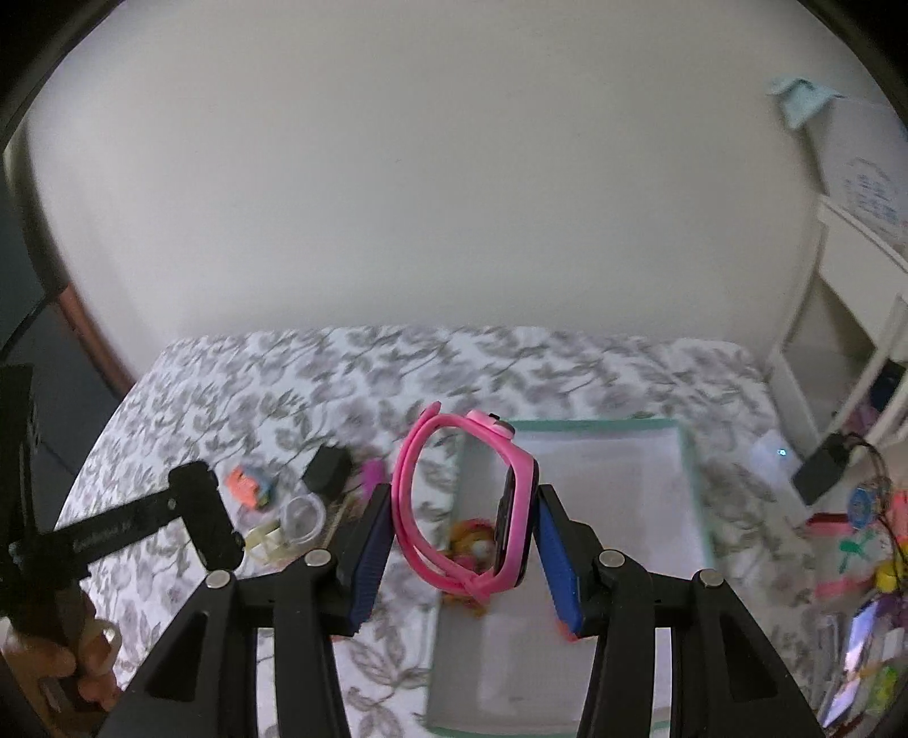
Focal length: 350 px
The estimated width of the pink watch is 4.7 cm.
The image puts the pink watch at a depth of 10.9 cm.
